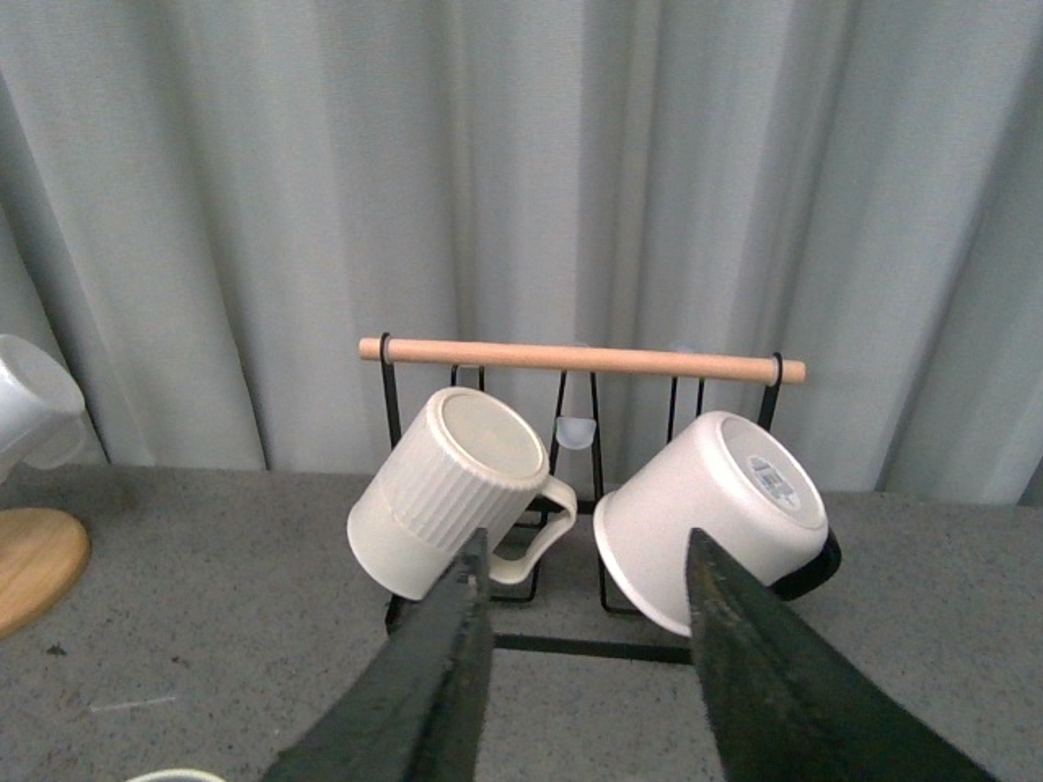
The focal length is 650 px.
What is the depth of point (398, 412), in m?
0.401
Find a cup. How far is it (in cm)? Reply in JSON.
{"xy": [465, 468], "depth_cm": 31.3}
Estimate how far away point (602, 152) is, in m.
0.424
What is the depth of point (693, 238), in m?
0.461
